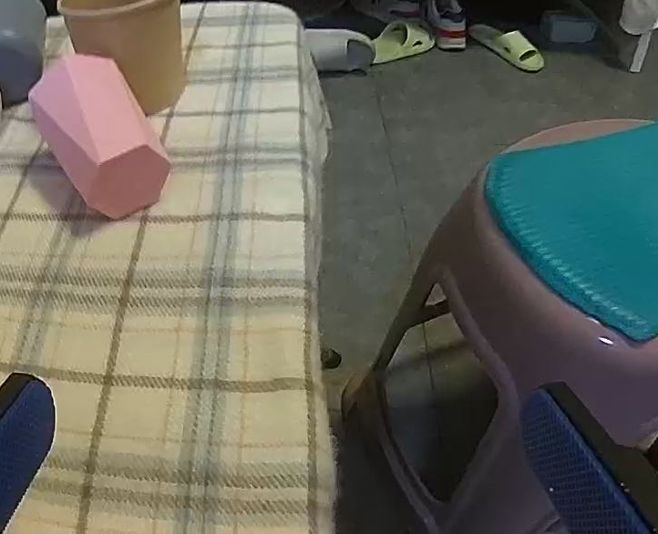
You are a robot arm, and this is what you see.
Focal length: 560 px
What's the range from the camera to the point at (272, 369)? [centimeters]
approx. 24.7 centimeters
How far into the scene is the point at (405, 354), counting from the camera? [centimeters]
approx. 85.2 centimeters
From where the camera stands, is the point at (104, 523) or the point at (129, 96) closer?
the point at (104, 523)
